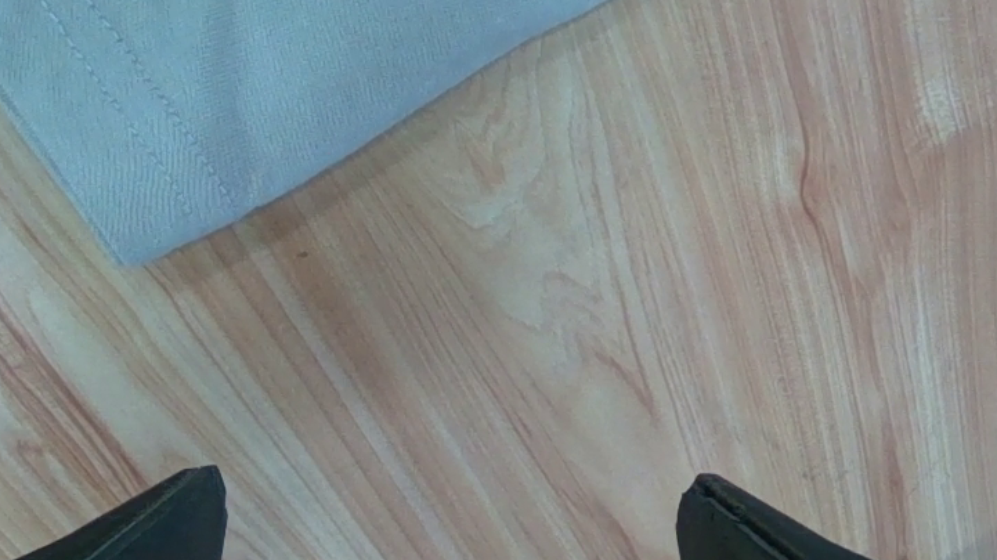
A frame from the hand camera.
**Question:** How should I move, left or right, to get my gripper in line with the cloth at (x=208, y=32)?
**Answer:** left

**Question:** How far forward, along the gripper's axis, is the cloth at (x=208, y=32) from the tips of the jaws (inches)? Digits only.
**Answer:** 3.1

